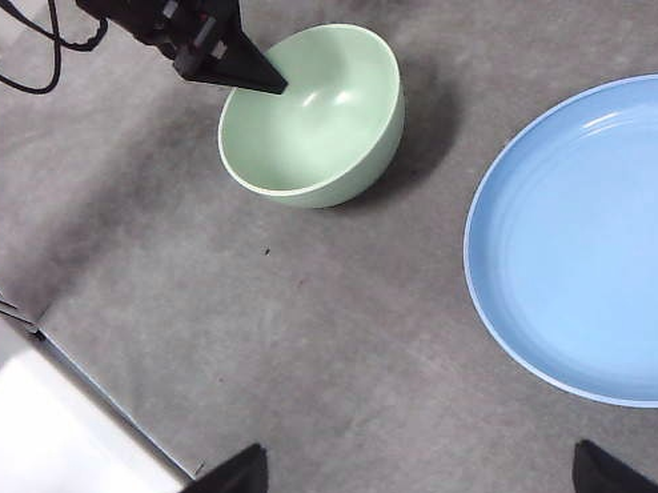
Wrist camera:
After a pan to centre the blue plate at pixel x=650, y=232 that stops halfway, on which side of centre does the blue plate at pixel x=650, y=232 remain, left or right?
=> Right
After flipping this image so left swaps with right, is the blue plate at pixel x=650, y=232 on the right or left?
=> Left
